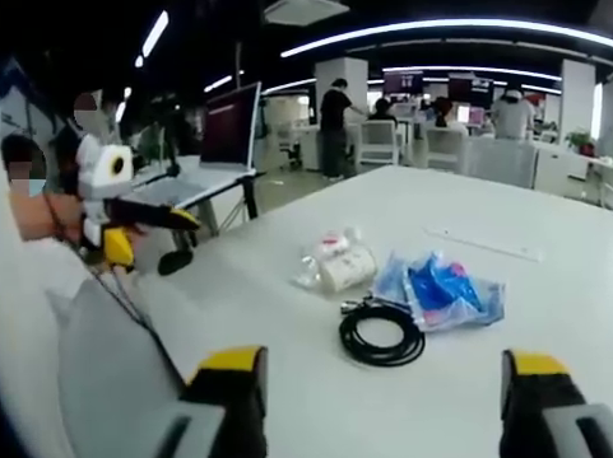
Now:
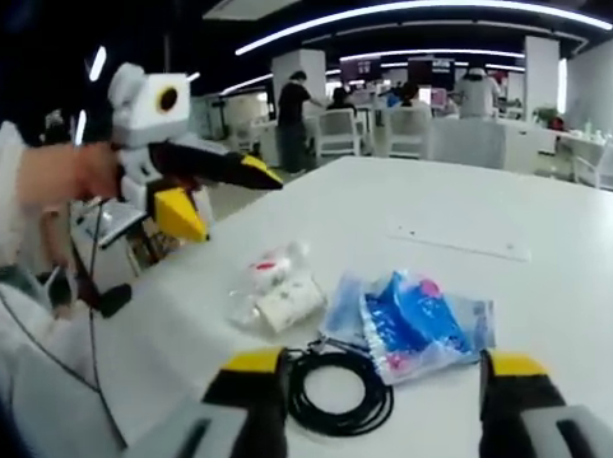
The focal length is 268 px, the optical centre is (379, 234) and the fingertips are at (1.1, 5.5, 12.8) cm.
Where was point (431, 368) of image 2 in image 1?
[455, 321]
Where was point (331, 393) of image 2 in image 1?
[377, 334]
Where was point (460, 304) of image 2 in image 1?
[480, 284]
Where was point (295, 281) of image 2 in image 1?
[354, 253]
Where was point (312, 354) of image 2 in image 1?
[365, 306]
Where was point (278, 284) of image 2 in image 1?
[340, 255]
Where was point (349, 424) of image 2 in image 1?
[389, 356]
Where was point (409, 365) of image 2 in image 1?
[439, 318]
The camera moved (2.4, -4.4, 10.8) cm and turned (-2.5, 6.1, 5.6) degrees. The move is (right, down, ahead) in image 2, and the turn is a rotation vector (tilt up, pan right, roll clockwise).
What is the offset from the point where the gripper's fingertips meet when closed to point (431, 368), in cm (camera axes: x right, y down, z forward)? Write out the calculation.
In image 1: (455, 321)
Lens distortion: too large to triangulate
Depth by eye ≈ 25.0 cm
Right of the camera ≈ 5.4 cm
Down from the camera ≈ 13.9 cm
From the fingertips = (right, down, depth) - fingertips = (5.4, 13.9, 25.0) - (1.1, 5.5, 12.8) = (4.3, 8.4, 12.2) cm
Between the fingers? no
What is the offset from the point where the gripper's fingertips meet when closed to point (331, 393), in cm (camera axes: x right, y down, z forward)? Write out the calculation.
In image 1: (377, 334)
Lens distortion: too large to triangulate
Depth by eye ≈ 24.8 cm
Right of the camera ≈ -5.1 cm
Down from the camera ≈ 17.1 cm
From the fingertips = (right, down, depth) - fingertips = (-5.1, 17.1, 24.8) - (1.1, 5.5, 12.8) = (-6.2, 11.6, 12.0) cm
Between the fingers? no
